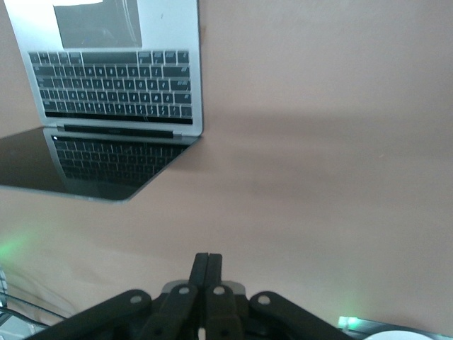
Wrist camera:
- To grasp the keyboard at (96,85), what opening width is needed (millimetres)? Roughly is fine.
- 100 mm
